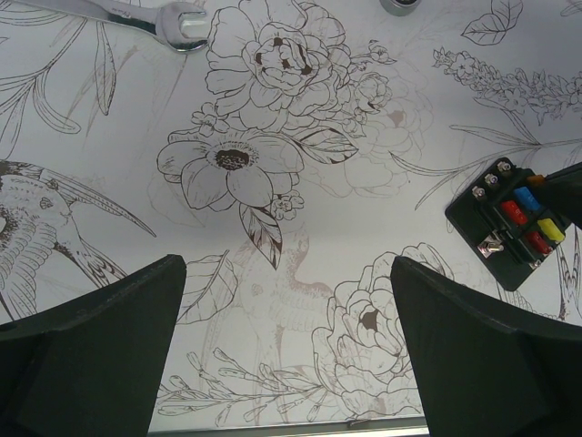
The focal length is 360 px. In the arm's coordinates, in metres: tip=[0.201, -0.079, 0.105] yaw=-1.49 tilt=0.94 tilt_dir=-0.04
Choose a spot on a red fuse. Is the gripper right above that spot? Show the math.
Red fuse: at (510, 207)
Going straight down, the gripper lands at: (258, 252)
Error right in the picture ≈ 0.178 m
Error up in the picture ≈ 0.032 m
Picture right, in the arm's axes = (cos(yaw), sin(yaw)) = (cos(-1.49), sin(-1.49)) = (0.081, -0.997)
Picture up, in the arm's axes = (-sin(yaw), cos(yaw)) = (0.997, 0.081)
Move = error right × picture right + error up × picture up = 0.178 × (0.081, -0.997) + 0.032 × (0.997, 0.081) = (0.046, -0.175) m
Target = tip + move = (0.201, -0.079) + (0.046, -0.175) = (0.247, -0.254) m
Length of the move = √(0.046² + (-0.175)²) = 0.181 m
Lined up (within 0.02 m)? 0.181 ≥ 0.02, so no
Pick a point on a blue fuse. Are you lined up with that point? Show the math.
Blue fuse: at (522, 193)
Going straight down, the gripper lands at: (258, 252)
Error right in the picture ≈ 0.190 m
Error up in the picture ≈ 0.042 m
Picture right, in the arm's axes = (cos(yaw), sin(yaw)) = (cos(-1.49), sin(-1.49)) = (0.081, -0.997)
Picture up, in the arm's axes = (-sin(yaw), cos(yaw)) = (0.997, 0.081)
Move = error right × picture right + error up × picture up = 0.190 × (0.081, -0.997) + 0.042 × (0.997, 0.081) = (0.057, -0.186) m
Target = tip + move = (0.201, -0.079) + (0.057, -0.186) = (0.258, -0.265) m
Length of the move = √(0.057² + (-0.186)²) = 0.195 m
Lined up (within 0.02 m)? 0.195 ≥ 0.02, so no
